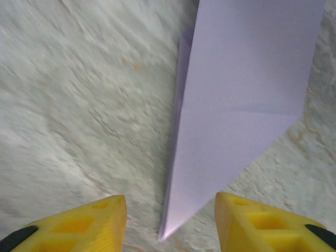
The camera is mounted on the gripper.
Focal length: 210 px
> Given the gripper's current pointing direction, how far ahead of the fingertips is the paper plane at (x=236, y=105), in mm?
64 millimetres
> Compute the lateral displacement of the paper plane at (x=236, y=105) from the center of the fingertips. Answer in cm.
right 4.6 centimetres
